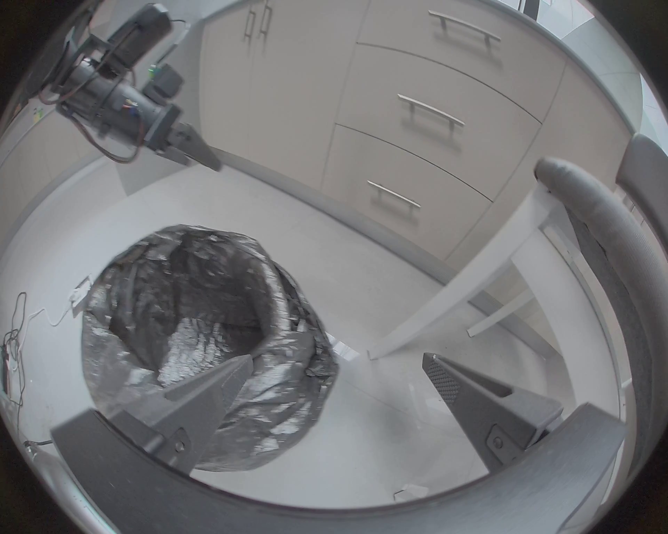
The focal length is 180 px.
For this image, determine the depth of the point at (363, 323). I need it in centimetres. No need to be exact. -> 44 centimetres
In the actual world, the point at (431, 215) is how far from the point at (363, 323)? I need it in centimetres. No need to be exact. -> 34 centimetres
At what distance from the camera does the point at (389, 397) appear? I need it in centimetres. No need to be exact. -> 33 centimetres
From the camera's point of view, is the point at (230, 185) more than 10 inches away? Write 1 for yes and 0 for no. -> 1
